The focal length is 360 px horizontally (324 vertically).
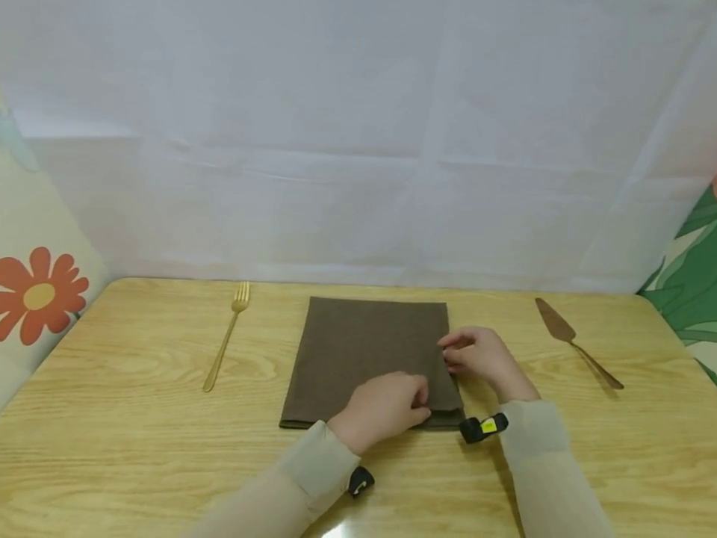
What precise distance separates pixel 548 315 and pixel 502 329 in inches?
4.05

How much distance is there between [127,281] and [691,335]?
3.201 ft

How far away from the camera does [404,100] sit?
45.7 centimetres

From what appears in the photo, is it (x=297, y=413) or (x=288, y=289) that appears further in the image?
(x=288, y=289)

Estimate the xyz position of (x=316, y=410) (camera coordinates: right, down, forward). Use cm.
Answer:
(-5.4, 20.4, 48.6)

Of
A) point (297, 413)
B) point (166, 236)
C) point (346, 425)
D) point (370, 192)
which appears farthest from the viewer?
point (166, 236)

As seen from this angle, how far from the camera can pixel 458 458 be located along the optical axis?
449 millimetres

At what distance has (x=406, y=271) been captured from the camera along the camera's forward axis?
2.139 ft

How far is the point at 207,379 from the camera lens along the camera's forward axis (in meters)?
0.531

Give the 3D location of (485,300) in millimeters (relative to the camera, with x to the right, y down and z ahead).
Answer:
(239, 64, 658)

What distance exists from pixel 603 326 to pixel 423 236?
1.244ft

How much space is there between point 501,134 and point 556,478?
1.506 ft

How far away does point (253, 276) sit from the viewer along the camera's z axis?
0.674 m

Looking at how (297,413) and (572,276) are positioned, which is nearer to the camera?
(297,413)

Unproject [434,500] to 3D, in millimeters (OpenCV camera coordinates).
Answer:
(88, 295, 412)

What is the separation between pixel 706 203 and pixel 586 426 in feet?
1.504

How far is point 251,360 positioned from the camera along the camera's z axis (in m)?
0.558

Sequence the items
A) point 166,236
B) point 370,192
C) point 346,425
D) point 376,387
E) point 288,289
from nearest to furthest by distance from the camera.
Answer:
point 346,425 → point 376,387 → point 370,192 → point 166,236 → point 288,289

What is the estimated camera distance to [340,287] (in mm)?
682

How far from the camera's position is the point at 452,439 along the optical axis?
46.6 centimetres

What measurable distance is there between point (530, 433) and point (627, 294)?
47.8 centimetres

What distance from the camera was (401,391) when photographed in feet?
1.366

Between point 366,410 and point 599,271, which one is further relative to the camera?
point 599,271
